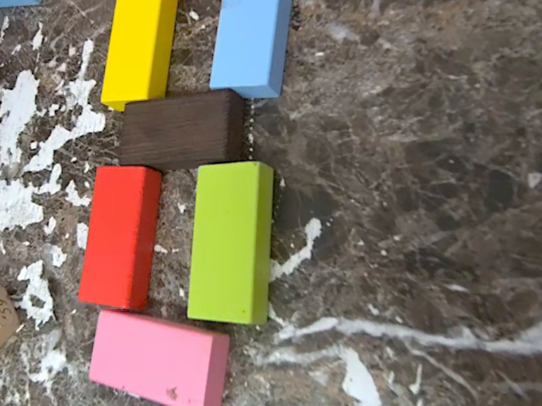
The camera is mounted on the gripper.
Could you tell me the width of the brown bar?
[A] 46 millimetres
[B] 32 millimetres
B
